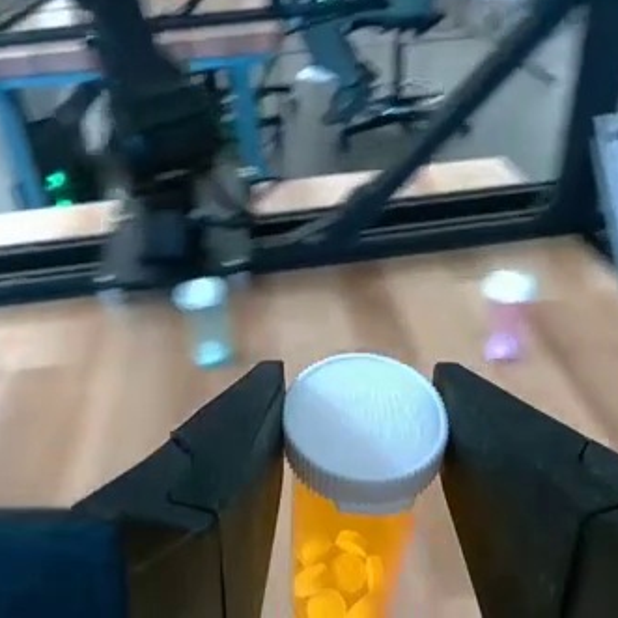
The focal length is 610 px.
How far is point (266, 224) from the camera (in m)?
0.562
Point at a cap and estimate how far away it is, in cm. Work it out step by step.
Position in the image: (200, 294)
Endpoints: (174, 300), (225, 287)
Span in pixels = √((225 − 174)² + (300 − 287)²) = 53 px
Physical span ≈ 3.5 cm
Distance from the camera = focal length × physical span / span in pixels = 610 × 3.5 / 53 = 40.3 cm
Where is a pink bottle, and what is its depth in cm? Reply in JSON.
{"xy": [506, 288], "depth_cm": 39.3}
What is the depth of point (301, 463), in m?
0.093
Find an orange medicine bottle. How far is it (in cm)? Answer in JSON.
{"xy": [366, 413], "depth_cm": 9.7}
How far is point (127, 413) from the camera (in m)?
0.403
